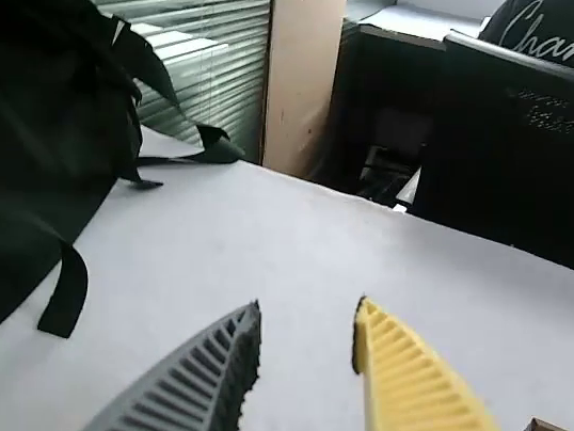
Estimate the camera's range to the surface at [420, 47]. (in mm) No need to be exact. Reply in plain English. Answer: About 1459 mm from the camera.
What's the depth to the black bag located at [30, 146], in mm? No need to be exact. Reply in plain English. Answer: Around 410 mm.
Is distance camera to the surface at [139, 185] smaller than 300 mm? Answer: no
